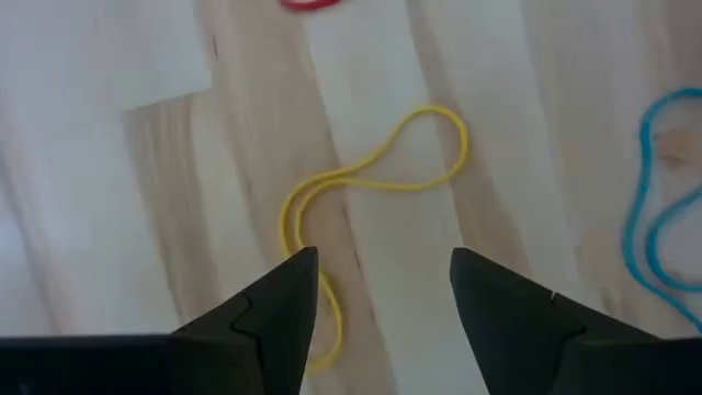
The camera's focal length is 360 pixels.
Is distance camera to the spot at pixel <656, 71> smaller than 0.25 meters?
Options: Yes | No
Yes
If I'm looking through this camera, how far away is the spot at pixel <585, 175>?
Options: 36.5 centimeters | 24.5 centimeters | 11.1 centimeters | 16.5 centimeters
16.5 centimeters
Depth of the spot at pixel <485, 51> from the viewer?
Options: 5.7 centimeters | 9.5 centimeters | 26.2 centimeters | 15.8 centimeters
15.8 centimeters
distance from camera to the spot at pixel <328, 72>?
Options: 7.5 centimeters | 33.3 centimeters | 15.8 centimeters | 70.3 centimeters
15.8 centimeters
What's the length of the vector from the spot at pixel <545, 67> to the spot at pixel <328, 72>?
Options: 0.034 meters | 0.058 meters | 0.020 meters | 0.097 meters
0.097 meters
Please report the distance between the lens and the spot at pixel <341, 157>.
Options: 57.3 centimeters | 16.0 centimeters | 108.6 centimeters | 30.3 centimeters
16.0 centimeters
